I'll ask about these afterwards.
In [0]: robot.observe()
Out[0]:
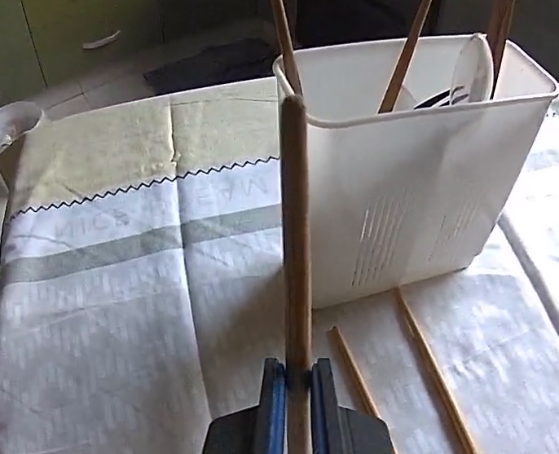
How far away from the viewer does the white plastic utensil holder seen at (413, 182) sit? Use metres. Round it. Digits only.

0.25

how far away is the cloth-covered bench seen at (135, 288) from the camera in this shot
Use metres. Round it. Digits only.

0.34

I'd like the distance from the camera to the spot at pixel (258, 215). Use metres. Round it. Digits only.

0.38

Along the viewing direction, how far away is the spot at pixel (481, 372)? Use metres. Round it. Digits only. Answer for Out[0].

0.30

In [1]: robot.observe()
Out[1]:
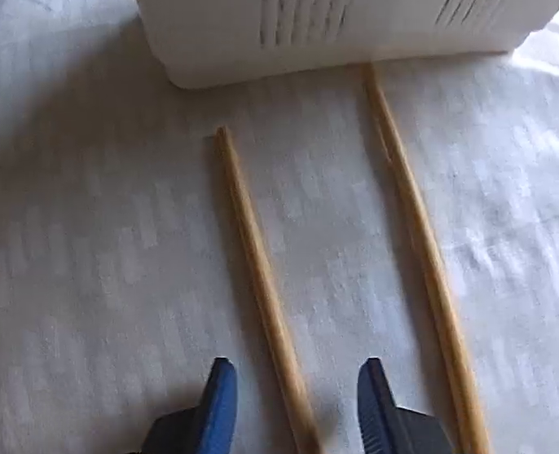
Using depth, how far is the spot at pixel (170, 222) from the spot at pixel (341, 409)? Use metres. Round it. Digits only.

0.07

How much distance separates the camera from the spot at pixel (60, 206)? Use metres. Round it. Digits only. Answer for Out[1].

0.14

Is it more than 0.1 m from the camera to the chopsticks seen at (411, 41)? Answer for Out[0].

yes

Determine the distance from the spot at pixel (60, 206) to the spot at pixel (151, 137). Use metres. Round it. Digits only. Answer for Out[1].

0.03

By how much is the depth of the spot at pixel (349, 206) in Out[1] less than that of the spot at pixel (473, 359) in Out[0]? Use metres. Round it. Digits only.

0.16

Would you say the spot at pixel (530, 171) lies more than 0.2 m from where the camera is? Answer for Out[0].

yes

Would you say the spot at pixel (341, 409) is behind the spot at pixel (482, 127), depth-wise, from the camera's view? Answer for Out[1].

no

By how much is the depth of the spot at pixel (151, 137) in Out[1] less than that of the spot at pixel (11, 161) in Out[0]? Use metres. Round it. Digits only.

0.33

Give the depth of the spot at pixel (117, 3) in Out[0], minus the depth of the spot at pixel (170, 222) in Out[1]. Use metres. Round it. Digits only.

1.42

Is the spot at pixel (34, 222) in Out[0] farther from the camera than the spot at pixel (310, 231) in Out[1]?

yes

